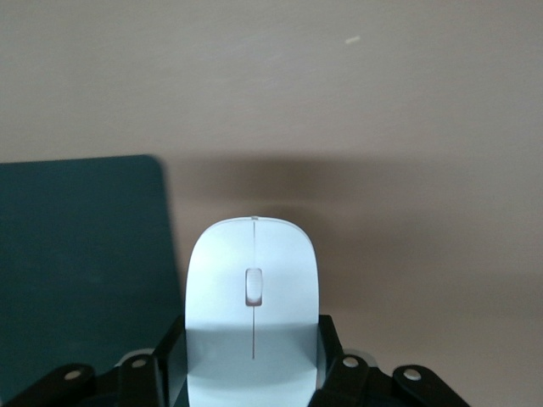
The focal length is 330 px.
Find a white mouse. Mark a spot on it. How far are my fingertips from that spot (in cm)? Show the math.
Where the fingertips would meet: at (253, 331), depth ~ 16.4 cm
White mouse: at (251, 301), depth ~ 14.0 cm
Ahead = object depth - fingertip depth = 14.0 - 16.4 = -2.4 cm
Right of the fingertips ~ 0.1 cm
Down from the fingertips ~ -2.2 cm
Distance = sqrt(ahead**2 + right**2 + down**2) = sqrt((-2.4)**2 + 0.1**2 + (-2.2)**2) = 3.3 cm
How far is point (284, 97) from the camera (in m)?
0.209
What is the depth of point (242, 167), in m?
0.221
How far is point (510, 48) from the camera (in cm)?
20.1
